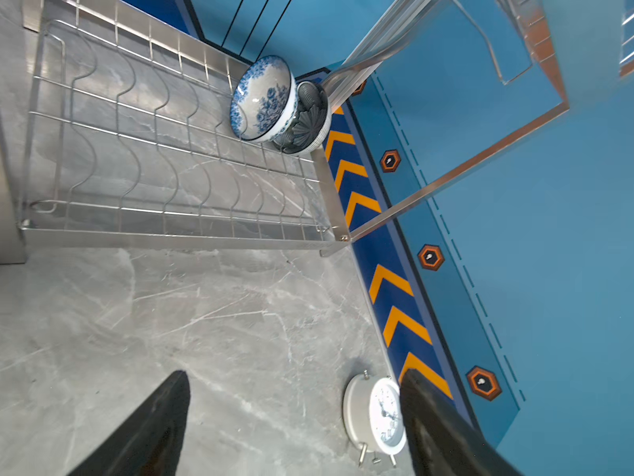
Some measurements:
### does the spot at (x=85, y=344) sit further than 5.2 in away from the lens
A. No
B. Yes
B.

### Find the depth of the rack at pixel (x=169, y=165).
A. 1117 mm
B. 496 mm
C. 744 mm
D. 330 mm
D.

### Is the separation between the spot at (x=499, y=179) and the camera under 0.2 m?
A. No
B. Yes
A.

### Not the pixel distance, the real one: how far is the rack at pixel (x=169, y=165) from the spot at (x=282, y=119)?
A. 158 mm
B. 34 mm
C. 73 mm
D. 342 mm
A.

